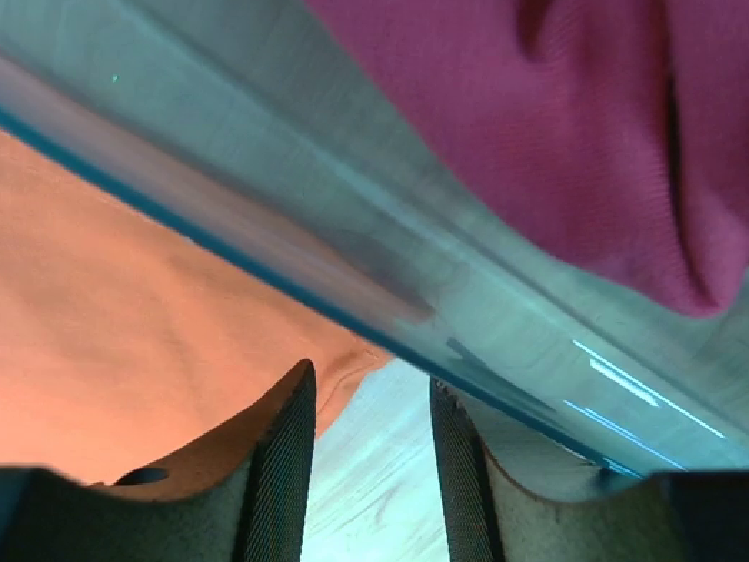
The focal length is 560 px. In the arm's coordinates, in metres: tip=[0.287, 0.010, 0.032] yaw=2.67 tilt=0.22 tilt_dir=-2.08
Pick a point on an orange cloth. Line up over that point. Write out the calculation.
Orange cloth: pixel (93, 339)
Where the gripper would land: (374, 343)
Gap right in the picture ≈ -0.083 m
Gap up in the picture ≈ 0.002 m
Picture right, in the arm's axes = (cos(yaw), sin(yaw)) = (cos(2.67), sin(2.67)) = (-0.891, 0.454)
Picture up, in the arm's axes = (-sin(yaw), cos(yaw)) = (-0.454, -0.891)
Move = gap right × picture right + gap up × picture up = -0.083 × (-0.891, 0.454) + 0.002 × (-0.454, -0.891) = (0.073, -0.039) m
New position = tip + move = (0.287, 0.010) + (0.073, -0.039) = (0.360, -0.029) m
Length of the move = √(0.073² + (-0.039)²) = 0.083 m
Already lined up (within 0.02 m)? 0.083 ≥ 0.02, so no
